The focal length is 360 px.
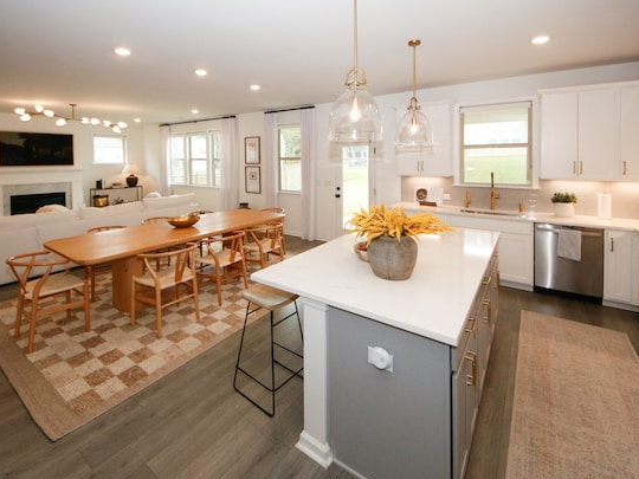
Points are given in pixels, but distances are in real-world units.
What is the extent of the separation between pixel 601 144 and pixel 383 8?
298cm

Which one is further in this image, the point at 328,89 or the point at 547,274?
the point at 328,89

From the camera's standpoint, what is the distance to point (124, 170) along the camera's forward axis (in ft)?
30.9

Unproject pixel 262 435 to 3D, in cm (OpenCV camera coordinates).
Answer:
(-33, 112, 205)

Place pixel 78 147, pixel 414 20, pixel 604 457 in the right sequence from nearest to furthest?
pixel 604 457 → pixel 414 20 → pixel 78 147

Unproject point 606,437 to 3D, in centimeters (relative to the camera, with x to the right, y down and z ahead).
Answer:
(158, 110, 210)

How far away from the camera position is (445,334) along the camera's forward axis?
1.38m

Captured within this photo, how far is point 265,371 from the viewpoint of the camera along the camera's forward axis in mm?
2665

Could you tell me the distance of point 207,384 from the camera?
252 centimetres

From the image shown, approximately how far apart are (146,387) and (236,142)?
6.47 metres

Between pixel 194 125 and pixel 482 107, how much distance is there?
22.1ft

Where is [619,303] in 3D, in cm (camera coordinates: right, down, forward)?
(308, 66, 393)

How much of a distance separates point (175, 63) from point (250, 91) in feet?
5.53

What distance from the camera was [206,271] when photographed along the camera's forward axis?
5046 millimetres

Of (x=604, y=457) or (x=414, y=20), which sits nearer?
(x=604, y=457)

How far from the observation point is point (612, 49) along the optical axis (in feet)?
12.0

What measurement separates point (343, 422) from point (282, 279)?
0.78 m

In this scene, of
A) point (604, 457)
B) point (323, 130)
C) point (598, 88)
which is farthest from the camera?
point (323, 130)

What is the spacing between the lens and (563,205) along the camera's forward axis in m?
4.35

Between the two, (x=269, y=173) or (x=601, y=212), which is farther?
(x=269, y=173)

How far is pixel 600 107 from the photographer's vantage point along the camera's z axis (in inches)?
157

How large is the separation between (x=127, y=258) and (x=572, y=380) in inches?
152

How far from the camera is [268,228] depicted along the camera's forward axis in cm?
431
